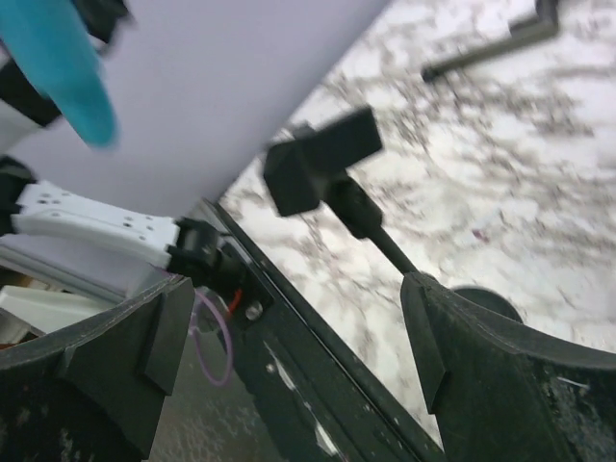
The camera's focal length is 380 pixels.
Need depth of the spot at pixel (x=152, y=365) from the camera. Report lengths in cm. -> 11.6cm.
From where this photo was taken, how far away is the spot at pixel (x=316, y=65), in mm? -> 863mm.
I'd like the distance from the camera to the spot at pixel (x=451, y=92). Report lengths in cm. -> 59.1cm.
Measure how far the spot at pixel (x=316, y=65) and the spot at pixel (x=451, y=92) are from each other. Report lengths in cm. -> 38.0cm.
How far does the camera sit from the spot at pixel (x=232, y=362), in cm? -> 57.2cm.
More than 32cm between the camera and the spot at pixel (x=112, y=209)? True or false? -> True.
